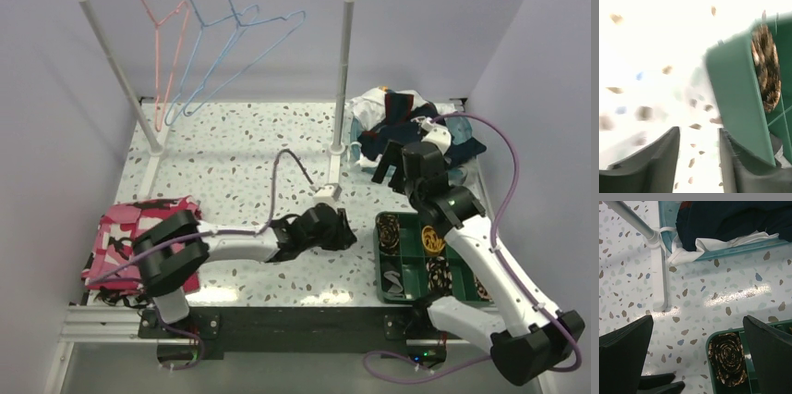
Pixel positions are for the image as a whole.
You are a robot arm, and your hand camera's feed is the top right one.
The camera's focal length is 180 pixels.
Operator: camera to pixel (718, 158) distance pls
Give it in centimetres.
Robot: 26 centimetres
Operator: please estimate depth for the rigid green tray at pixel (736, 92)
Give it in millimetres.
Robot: 202 millimetres
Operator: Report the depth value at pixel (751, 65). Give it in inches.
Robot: 7 inches
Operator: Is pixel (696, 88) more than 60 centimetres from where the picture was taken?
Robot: no
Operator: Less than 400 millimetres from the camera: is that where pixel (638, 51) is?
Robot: yes
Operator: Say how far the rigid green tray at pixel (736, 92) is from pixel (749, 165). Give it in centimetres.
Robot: 13 centimetres
